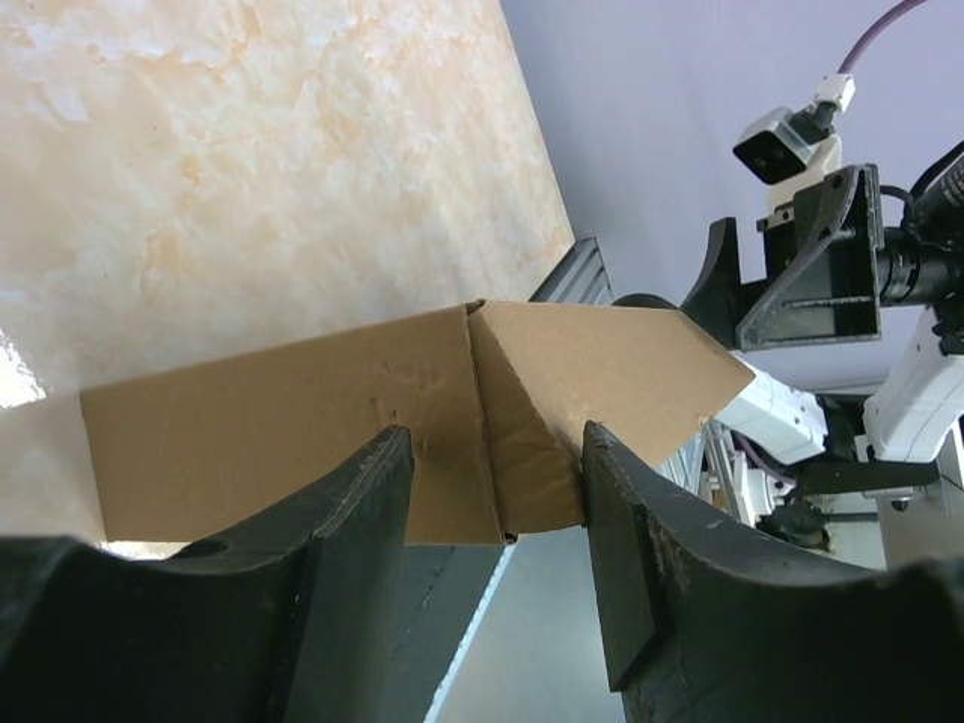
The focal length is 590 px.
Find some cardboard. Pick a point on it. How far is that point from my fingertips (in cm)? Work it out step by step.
Where the fingertips would meet: at (493, 438), depth: about 14.9 cm
Cardboard: at (497, 384), depth: about 14.2 cm
Ahead = object depth - fingertip depth = 14.2 - 14.9 = -0.7 cm
Right of the fingertips: about 0.1 cm
Down from the fingertips: about -1.4 cm
Distance = sqrt(ahead^2 + right^2 + down^2) = sqrt((-0.7)^2 + 0.1^2 + (-1.4)^2) = 1.6 cm
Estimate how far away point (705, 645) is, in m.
0.06
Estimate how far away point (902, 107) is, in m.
0.63
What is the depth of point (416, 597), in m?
0.38
